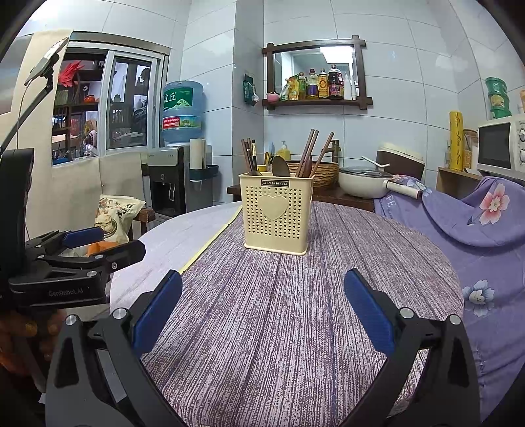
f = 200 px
Teleop here, how wide is the cream perforated utensil holder located at (276,203) so I can set the jaws in cm? Reply in plain English.
Answer: The real width of the cream perforated utensil holder located at (276,203) is roughly 13.2cm.
The pot located at (365,183) or the spoon located at (279,166): which one is farther away from the camera? Reply in plain English.
Answer: Comparing the spoon located at (279,166) and the pot located at (365,183), the more distant object is the pot.
how far is the spoon located at (279,166) from the cream perforated utensil holder located at (276,203) in real life
[cm] Reply in plain English.
Answer: Measured in 3D, the distance from the cream perforated utensil holder located at (276,203) to the spoon located at (279,166) is 8.8cm.
